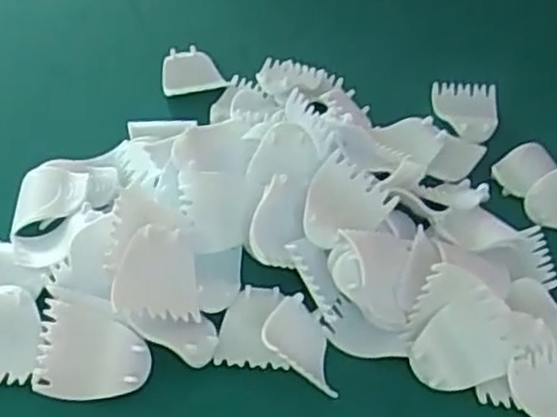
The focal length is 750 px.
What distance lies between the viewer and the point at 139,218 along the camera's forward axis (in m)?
0.340

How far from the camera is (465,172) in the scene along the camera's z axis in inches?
17.66

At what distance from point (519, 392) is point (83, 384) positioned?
0.632ft

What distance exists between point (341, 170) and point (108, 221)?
0.389 ft

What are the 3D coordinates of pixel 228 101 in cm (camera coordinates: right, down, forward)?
(-3.2, -6.8, 47.5)

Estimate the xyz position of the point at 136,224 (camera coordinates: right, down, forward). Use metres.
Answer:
(-0.065, 0.007, 0.338)

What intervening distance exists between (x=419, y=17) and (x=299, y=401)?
69.0 centimetres

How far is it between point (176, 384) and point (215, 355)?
0.022 m

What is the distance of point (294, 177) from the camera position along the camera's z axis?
37.1cm

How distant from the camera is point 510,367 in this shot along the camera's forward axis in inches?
13.26

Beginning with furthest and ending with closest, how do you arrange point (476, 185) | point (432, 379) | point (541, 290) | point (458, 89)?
1. point (458, 89)
2. point (476, 185)
3. point (541, 290)
4. point (432, 379)

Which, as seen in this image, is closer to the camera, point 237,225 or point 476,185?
point 237,225

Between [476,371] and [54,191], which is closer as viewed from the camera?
[476,371]

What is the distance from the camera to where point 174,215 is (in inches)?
13.54

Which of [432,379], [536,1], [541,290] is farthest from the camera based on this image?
[536,1]

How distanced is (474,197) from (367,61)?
594 millimetres

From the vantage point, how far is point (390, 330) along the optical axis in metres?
0.349

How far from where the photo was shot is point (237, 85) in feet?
1.562

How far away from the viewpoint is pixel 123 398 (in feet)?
1.055

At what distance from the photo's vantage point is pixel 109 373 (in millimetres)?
321

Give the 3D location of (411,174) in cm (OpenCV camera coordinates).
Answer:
(6.8, -1.8, 38.9)

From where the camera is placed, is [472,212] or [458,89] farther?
[458,89]
